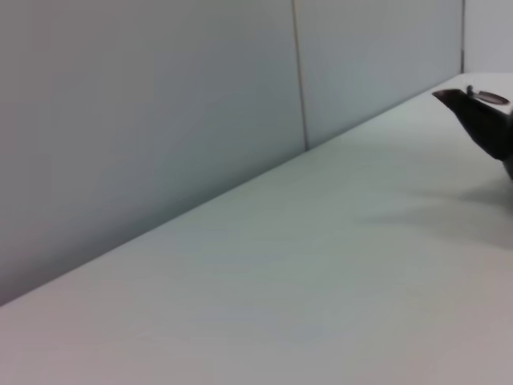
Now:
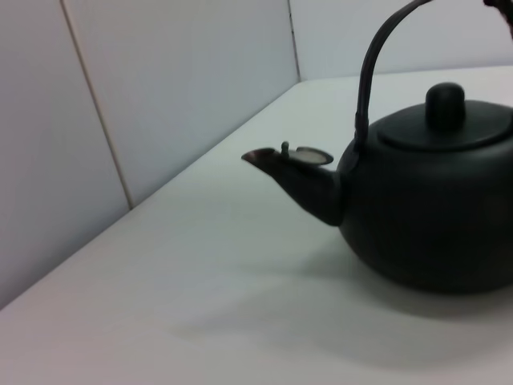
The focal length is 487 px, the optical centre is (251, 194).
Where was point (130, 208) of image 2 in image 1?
[306, 149]
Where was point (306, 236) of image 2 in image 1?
[465, 178]
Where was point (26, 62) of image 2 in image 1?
[262, 19]
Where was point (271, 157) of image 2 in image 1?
[457, 96]
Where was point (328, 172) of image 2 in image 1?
[502, 114]
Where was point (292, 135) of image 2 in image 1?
hidden
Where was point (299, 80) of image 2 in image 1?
[462, 72]
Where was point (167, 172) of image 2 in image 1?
[338, 128]
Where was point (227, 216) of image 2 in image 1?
[392, 161]
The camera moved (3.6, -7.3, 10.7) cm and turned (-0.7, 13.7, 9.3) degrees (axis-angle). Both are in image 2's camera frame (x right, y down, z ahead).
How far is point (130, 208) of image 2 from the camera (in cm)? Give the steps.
In image 1: (306, 149)
Lens distortion: small
Corrected for the turn = (306, 149) rotated by (0.7, -13.7, -9.3) degrees = (181, 144)
Shift in y = 144 - 208 = -64 px
Pixels from centre = 144 - 194 = -50 px
Depth = (focal length * move down - pixels from centre * move ahead) / shift = (487 * (-7.3) - (-50) * 10.7) / (-64) = (-3555.1 - (-535)) / (-64) = -3020.1 / (-64) = 47.2 cm
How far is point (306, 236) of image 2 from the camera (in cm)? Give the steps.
In image 1: (465, 178)
Lens distortion: small
Corrected for the turn = (465, 178) rotated by (0.7, -13.7, -9.3) degrees = (332, 150)
Shift in y = 150 - 236 = -86 px
Pixels from centre = 150 - 194 = -44 px
Depth = (focal length * move down - pixels from centre * move ahead) / shift = (487 * (-7.3) - (-44) * 10.7) / (-86) = (-3555.1 - (-470.8)) / (-86) = -3084.3 / (-86) = 35.9 cm
